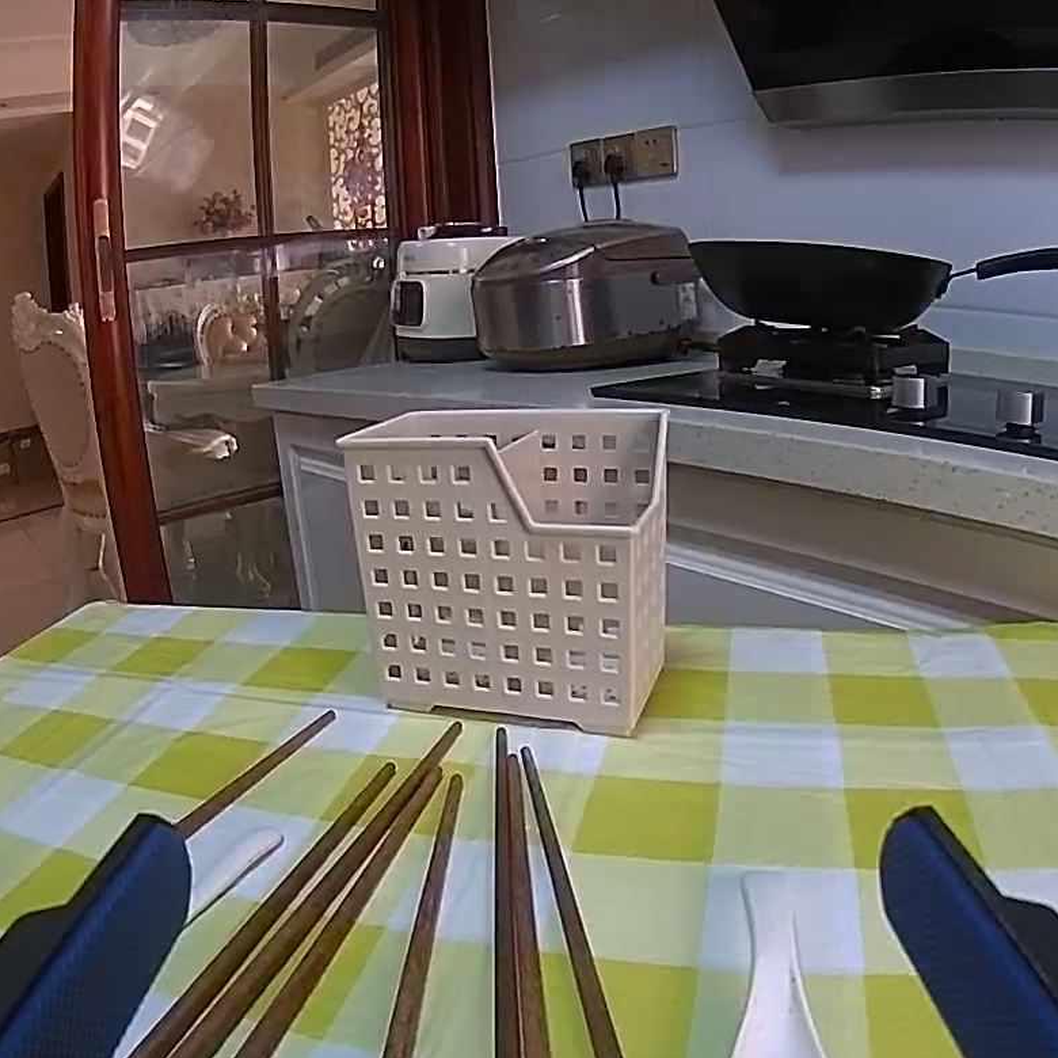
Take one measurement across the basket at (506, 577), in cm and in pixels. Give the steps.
Actual span ≈ 16.4 cm
Edge pixels: (503, 408), (503, 716)
Apparent span = 716 - 408 = 308 px
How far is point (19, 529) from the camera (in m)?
4.02
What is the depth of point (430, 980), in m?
0.26
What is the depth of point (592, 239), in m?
1.10
